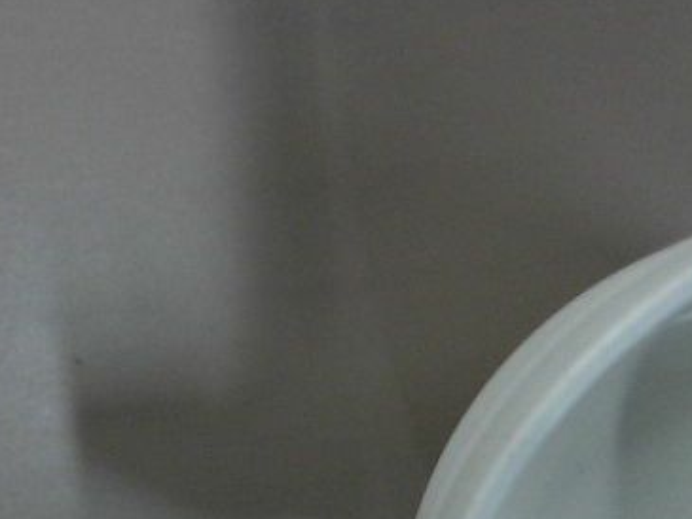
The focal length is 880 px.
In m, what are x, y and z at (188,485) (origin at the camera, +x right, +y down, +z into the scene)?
(-0.032, 0.046, 0.175)

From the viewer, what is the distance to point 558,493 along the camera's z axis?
0.608 ft

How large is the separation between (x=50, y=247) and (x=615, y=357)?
0.111 meters

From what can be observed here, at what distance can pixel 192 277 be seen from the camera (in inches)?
6.71

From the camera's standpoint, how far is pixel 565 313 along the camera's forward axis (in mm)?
180

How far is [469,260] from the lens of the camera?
0.589ft

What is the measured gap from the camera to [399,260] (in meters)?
0.177

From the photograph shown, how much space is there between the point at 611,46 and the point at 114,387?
12.0 cm

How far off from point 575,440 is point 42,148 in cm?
12.1

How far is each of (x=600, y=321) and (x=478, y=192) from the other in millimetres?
35

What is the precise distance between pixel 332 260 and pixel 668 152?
0.073 metres

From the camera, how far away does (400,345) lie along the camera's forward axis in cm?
17.9

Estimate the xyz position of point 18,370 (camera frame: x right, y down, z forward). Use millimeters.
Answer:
(-63, 21, 167)

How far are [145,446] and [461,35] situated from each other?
4.02 inches

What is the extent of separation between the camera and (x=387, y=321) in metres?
0.178

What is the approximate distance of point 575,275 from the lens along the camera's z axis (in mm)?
184

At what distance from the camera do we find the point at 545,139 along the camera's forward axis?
179mm

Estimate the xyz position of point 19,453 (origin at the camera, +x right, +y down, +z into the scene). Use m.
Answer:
(-0.064, 0.038, 0.168)
